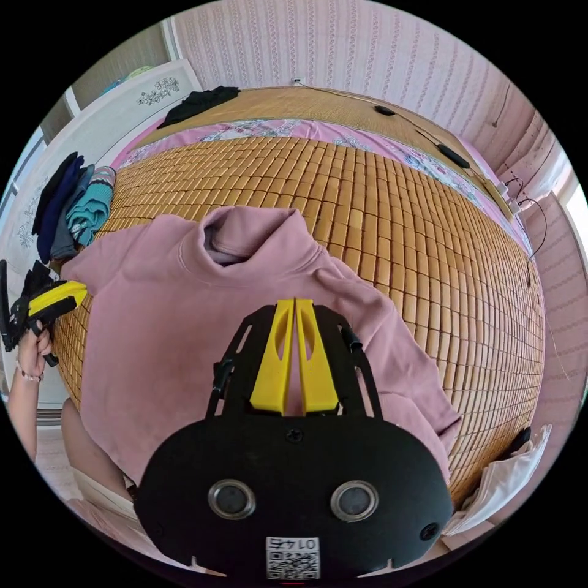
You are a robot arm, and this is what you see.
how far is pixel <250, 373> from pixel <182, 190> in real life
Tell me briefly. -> About 49.0 cm, straight-line.
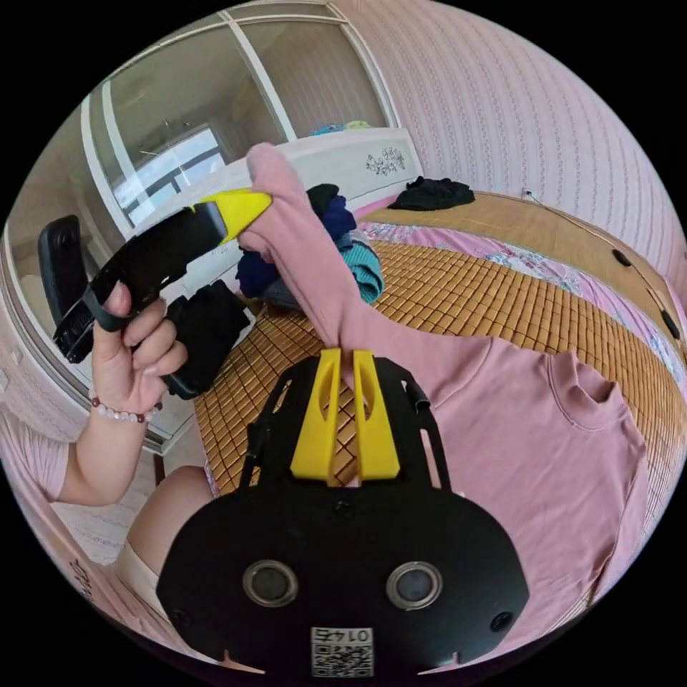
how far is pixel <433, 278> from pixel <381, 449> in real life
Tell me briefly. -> About 56.4 cm, straight-line.
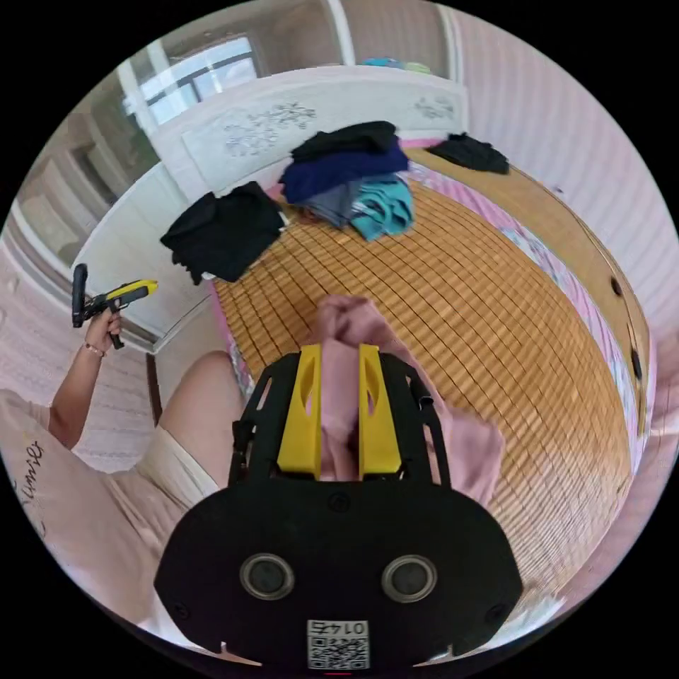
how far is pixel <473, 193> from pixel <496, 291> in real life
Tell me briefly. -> About 61.7 cm, straight-line.
